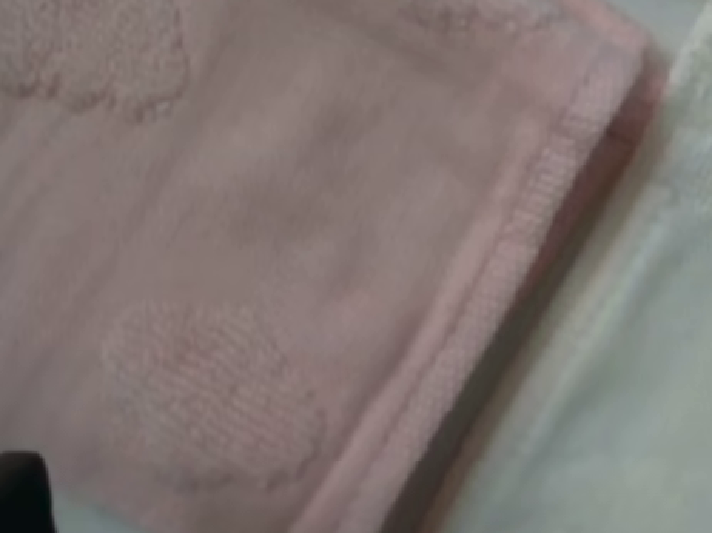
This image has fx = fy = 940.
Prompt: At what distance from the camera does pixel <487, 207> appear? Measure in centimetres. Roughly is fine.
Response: 14 centimetres

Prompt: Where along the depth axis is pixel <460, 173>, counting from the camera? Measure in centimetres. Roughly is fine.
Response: 15 centimetres

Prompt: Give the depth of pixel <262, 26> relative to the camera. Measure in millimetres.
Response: 150 millimetres

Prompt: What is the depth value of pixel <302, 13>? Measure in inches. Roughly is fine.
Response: 6 inches

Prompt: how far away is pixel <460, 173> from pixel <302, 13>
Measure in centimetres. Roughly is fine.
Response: 4 centimetres

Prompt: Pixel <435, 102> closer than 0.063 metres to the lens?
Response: no

